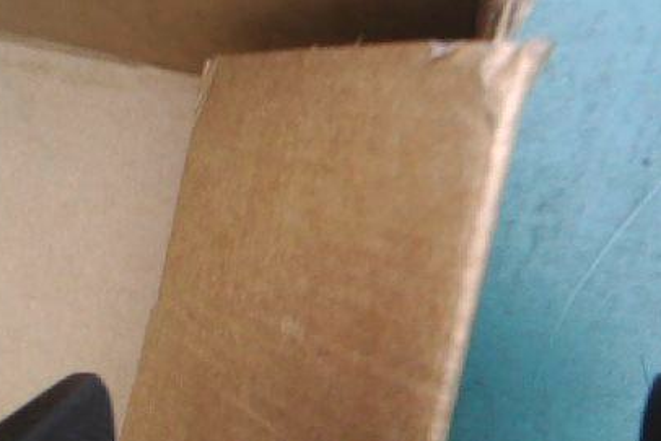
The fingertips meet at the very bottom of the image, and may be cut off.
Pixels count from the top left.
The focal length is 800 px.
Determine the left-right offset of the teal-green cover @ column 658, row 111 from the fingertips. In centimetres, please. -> 7.7 cm to the right.
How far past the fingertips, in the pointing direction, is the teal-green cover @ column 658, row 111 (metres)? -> 0.111 m.
